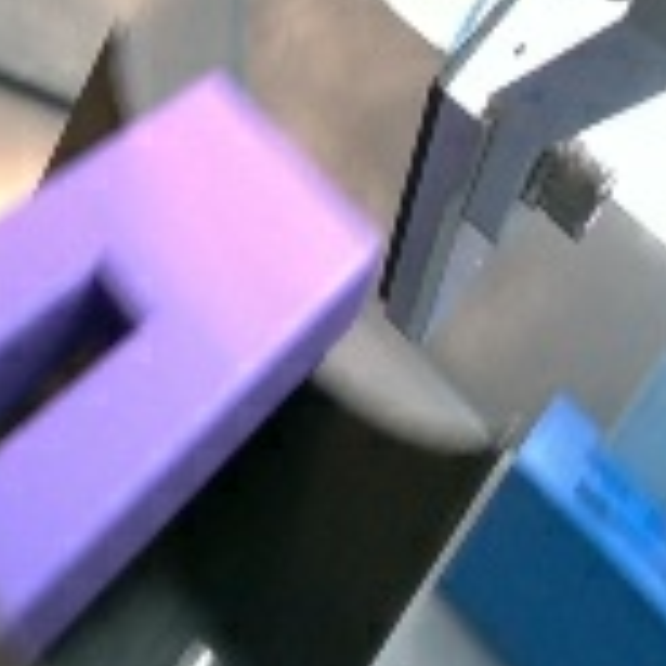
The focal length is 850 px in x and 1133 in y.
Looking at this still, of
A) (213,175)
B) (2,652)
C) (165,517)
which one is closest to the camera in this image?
(2,652)

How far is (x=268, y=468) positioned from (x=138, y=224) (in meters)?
0.053

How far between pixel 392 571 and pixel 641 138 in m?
1.934

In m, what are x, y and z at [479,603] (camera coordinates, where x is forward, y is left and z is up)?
(0.328, -0.051, -0.073)

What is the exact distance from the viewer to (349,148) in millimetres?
637

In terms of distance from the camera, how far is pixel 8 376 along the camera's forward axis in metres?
0.148

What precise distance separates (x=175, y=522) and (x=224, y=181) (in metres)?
0.063

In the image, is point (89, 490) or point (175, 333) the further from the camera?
point (175, 333)

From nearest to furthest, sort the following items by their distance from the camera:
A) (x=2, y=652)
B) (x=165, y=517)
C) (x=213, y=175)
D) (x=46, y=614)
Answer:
(x=2, y=652), (x=46, y=614), (x=165, y=517), (x=213, y=175)

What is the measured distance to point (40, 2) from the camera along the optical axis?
1.375 feet

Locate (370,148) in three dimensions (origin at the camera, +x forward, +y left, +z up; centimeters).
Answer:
(63.4, -2.7, 10.3)

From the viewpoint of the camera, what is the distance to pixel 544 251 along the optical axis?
60.6 centimetres

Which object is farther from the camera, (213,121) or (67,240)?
(213,121)

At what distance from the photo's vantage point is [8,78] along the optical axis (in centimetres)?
39.5

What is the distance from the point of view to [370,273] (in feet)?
0.603

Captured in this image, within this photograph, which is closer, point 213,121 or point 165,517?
point 165,517

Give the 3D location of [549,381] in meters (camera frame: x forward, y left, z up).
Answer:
(0.593, -0.139, -0.023)

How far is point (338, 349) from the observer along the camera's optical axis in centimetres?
48.1

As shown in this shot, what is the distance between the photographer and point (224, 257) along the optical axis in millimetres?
167

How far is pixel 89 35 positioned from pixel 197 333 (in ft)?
1.145

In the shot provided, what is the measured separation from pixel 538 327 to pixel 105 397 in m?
0.488

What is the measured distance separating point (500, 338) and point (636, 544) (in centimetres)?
24.6

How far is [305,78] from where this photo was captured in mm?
649
